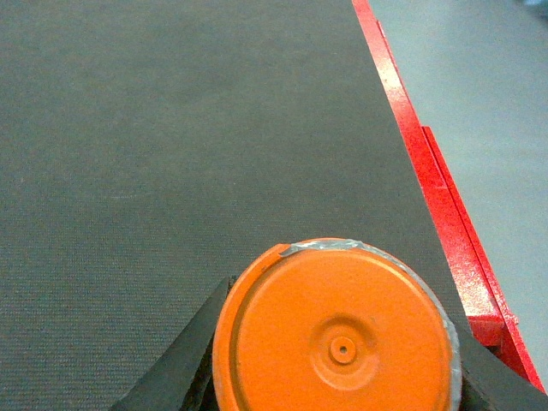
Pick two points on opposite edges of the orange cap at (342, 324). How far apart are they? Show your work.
Actual size ≈ 4.4 cm
Edge pixels: (217, 324), (446, 324)
Apparent size = 446 - 217 = 229 px
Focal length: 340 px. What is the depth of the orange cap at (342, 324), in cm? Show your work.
Depth = focal length × actual size / apparent size = 340 × 4.4 / 229 = 6.5 cm
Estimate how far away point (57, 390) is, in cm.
19.9
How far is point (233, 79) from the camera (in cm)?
41.1
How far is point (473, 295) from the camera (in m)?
0.255
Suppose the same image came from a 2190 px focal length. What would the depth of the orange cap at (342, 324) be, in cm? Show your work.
Depth = focal length × actual size / apparent size = 2190 × 4.4 / 229 = 42.1 cm
